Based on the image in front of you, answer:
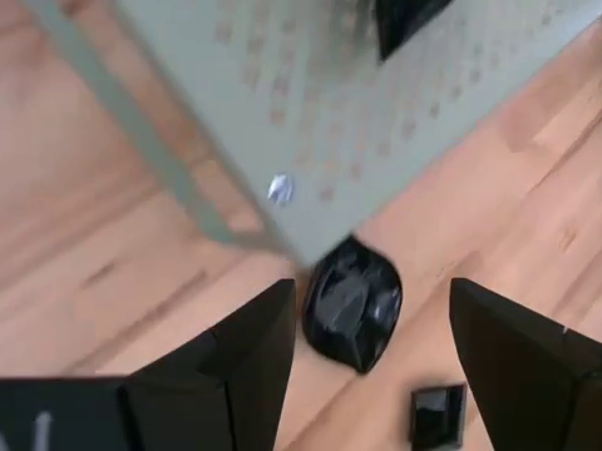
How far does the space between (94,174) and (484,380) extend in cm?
24.5

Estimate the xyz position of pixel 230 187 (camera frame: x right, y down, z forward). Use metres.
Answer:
(-0.048, -0.026, 0.287)

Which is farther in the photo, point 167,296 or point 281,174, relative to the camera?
point 167,296

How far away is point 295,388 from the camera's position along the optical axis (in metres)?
0.307

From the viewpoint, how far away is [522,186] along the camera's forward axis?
414mm

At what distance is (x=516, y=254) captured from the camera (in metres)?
0.411

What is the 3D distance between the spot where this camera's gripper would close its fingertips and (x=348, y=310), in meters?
0.195

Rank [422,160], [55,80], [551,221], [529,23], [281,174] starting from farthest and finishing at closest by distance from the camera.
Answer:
[551,221] → [55,80] → [529,23] → [422,160] → [281,174]

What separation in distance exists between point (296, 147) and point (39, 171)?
17.6 centimetres

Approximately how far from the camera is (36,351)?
243 millimetres

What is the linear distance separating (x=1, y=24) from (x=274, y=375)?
261mm

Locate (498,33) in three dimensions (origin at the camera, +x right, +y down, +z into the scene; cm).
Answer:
(9.6, -9.3, 18.8)

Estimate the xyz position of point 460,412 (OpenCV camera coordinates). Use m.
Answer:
(0.148, 0.174, 0.360)

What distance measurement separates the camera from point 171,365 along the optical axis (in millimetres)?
63

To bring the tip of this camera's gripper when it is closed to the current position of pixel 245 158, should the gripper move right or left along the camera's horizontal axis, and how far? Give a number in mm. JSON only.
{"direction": "left", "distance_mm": 39}

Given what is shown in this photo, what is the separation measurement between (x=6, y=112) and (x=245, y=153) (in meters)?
0.177

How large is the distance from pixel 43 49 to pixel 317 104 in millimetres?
188

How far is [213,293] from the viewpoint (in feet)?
0.927

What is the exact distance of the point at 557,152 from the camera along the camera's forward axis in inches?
17.31

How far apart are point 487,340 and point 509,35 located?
0.175 meters

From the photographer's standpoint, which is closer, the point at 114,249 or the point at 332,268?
the point at 114,249

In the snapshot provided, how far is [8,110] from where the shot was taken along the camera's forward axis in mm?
238

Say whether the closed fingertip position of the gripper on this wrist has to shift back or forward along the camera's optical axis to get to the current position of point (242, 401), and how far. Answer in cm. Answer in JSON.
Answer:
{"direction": "back", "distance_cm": 4.3}

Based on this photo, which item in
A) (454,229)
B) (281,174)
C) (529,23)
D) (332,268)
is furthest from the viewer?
(454,229)

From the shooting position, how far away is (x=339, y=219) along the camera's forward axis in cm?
15.3

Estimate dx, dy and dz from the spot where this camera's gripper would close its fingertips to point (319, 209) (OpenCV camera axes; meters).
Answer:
(-0.014, -0.026, 0.041)

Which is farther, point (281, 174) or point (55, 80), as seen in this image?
point (55, 80)
